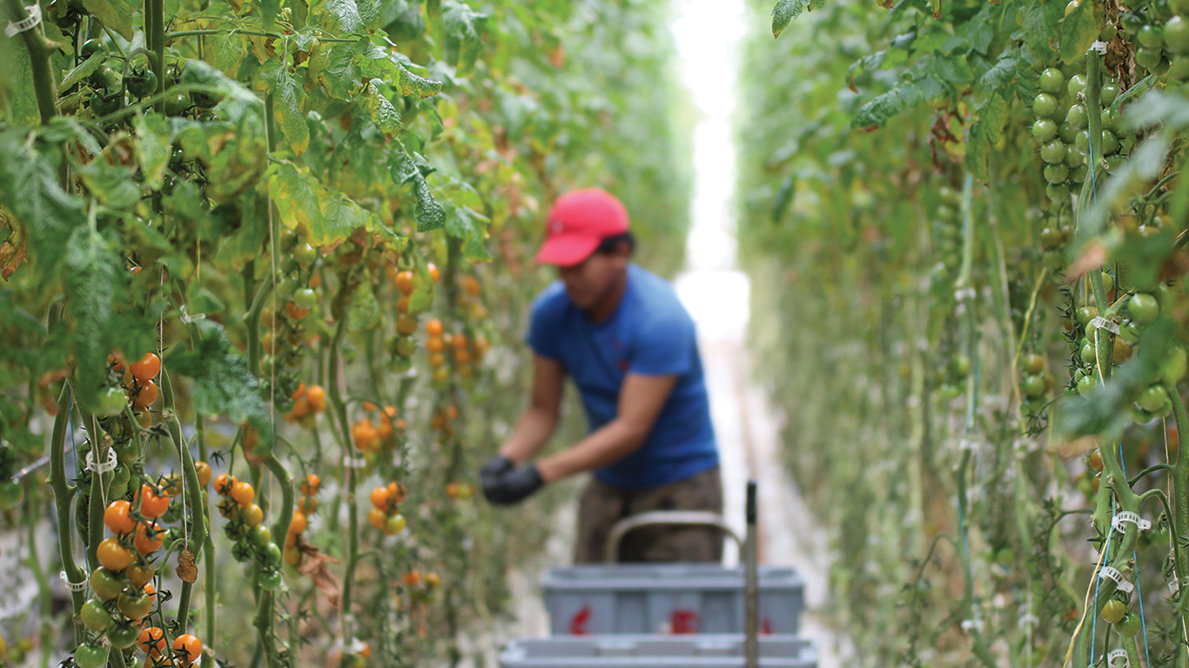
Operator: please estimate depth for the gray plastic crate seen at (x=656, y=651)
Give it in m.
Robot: The depth is 2.17 m.
